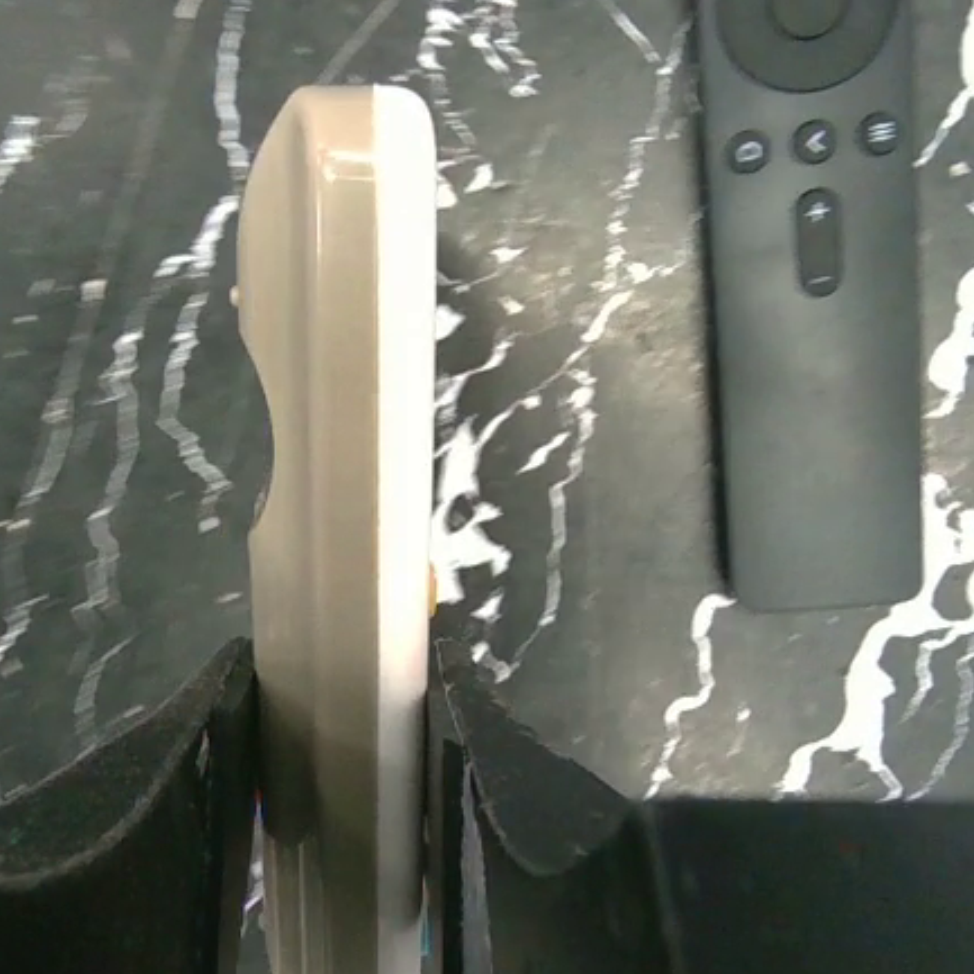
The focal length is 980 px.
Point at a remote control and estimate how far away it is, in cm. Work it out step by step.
Position in the image: (804, 55)
Edge pixels: (711, 305), (916, 299)
Apparent span = sqrt((916 - 711)^2 + (305 - 299)^2) = 205 px
Actual span ≈ 3.8 cm
Depth = focal length * actual span / apparent span = 980 * 3.8 / 205 = 18.2 cm
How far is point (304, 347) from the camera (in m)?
0.104
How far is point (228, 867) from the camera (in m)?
0.106
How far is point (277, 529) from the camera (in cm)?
11.7
